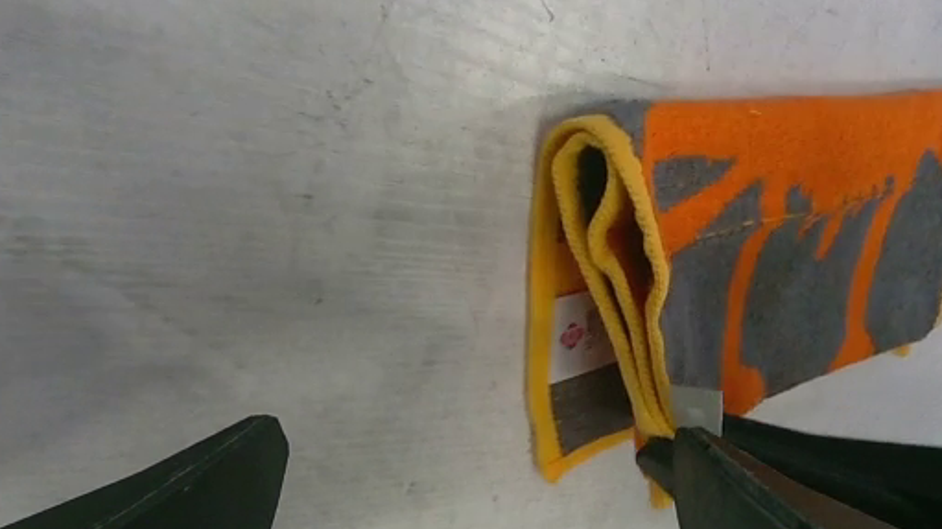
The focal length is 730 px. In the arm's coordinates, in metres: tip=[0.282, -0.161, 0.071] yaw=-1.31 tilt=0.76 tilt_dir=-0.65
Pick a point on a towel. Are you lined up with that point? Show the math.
Towel: at (743, 249)
Spot straight below the gripper: (351, 341)
Error right in the picture ≈ 0.142 m
Error up in the picture ≈ 0.004 m
Picture right, in the arm's axes = (cos(yaw), sin(yaw)) = (cos(-1.31), sin(-1.31)) = (0.258, -0.966)
Picture up, in the arm's axes = (-sin(yaw), cos(yaw)) = (0.966, 0.258)
Move = error right * picture right + error up * picture up = 0.142 * (0.258, -0.966) + 0.004 * (0.966, 0.258) = (0.040, -0.136) m
New position = tip + move = (0.282, -0.161) + (0.040, -0.136) = (0.322, -0.297) m
Distance to move = sqrt(0.040^2 + (-0.136)^2) = 0.142 m
Lined up (within 0.02 m)? 0.142 >= 0.02, so no
